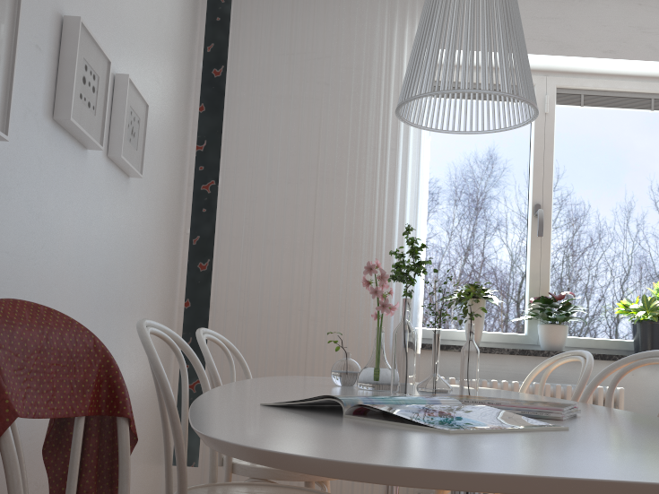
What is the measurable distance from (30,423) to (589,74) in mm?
3508

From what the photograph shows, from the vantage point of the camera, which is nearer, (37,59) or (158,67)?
(37,59)

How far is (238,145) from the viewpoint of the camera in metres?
3.96

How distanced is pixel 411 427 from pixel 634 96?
381 cm

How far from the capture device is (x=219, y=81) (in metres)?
4.11

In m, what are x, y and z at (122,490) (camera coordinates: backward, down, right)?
(-1.46, 0.45, -0.38)

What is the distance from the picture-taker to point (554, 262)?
14.0 ft

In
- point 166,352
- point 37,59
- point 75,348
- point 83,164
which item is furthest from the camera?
point 166,352

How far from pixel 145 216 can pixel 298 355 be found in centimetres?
114

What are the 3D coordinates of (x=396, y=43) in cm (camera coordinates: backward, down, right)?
(-404, -102, 34)

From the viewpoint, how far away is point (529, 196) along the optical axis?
14.1ft

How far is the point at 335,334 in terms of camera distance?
3878 millimetres

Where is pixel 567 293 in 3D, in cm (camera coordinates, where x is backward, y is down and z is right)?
(-402, 24, 120)

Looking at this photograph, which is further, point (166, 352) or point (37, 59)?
point (166, 352)

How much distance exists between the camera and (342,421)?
107 cm

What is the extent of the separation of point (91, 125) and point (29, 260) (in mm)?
486

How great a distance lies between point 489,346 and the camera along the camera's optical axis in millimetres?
4162

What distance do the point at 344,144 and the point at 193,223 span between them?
0.86 metres

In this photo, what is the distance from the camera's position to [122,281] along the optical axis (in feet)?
9.18

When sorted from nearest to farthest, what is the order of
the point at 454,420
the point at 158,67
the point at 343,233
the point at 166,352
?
the point at 454,420 < the point at 158,67 < the point at 166,352 < the point at 343,233

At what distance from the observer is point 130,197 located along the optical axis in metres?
2.85

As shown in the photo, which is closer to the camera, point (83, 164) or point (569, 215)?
point (83, 164)

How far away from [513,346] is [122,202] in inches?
90.5
